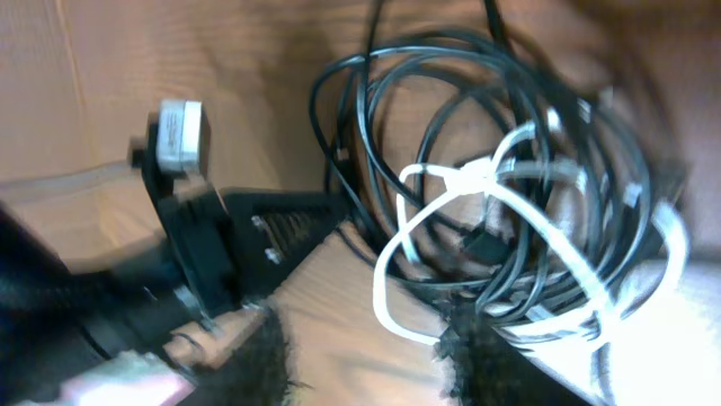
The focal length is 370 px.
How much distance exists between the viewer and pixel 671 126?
133 mm

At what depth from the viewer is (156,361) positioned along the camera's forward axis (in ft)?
0.665

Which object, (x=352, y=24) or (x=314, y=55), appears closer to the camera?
(x=352, y=24)

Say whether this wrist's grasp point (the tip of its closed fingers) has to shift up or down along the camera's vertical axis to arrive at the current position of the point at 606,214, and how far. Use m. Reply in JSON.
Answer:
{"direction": "up", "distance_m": 0.029}

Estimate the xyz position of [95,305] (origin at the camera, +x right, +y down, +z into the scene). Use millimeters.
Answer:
(-132, 52, 182)

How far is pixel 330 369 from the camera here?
0.317m

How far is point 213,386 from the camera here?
62 millimetres

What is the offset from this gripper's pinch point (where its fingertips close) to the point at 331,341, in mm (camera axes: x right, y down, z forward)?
(-21, 83, 212)

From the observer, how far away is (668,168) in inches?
5.34

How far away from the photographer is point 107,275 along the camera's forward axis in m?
0.190

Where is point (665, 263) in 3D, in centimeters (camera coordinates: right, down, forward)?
(12.1, 2.4, 14.2)

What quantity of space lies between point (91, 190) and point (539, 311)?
0.871 meters

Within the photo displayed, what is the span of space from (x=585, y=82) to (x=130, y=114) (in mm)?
579

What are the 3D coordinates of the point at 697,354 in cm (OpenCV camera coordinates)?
(13.3, 6.0, 14.1)

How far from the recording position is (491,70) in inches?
6.75

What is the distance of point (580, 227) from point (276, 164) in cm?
22.5

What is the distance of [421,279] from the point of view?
22.6 cm

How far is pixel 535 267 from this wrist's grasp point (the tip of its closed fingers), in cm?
11.7

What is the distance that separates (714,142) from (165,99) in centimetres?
48.0

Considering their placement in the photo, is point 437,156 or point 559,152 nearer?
point 559,152

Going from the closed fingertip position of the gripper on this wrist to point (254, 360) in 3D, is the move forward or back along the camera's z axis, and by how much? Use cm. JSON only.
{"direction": "back", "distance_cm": 2.2}

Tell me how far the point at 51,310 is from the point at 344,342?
0.193m

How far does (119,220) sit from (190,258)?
62.8 centimetres

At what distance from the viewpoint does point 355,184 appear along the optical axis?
0.816 feet

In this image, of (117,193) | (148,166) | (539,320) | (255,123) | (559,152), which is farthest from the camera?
(117,193)

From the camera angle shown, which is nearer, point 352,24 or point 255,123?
point 352,24

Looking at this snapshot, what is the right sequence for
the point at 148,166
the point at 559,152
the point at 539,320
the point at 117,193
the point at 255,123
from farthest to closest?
the point at 117,193 > the point at 255,123 > the point at 148,166 > the point at 539,320 > the point at 559,152
